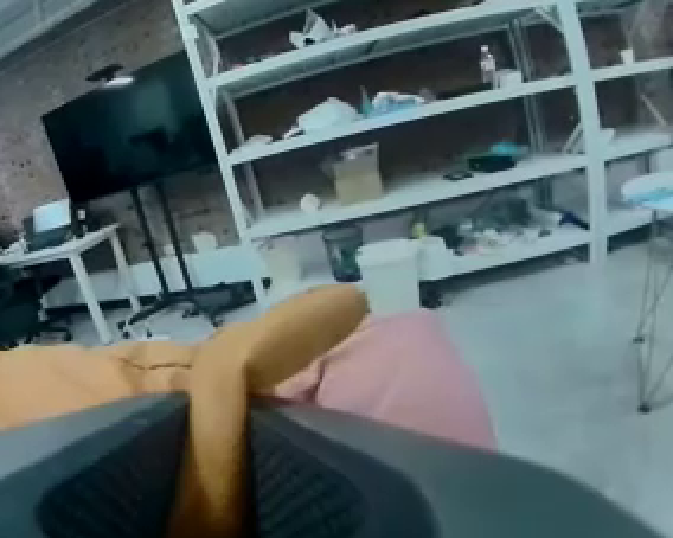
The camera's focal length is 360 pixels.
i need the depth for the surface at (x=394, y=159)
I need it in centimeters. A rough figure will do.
240
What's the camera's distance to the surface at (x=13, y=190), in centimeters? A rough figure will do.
231
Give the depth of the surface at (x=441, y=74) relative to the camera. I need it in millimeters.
2222
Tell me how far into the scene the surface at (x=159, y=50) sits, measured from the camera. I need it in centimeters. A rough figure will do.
204
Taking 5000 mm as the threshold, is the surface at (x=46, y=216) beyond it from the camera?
no
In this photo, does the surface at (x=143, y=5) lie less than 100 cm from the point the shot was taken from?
no
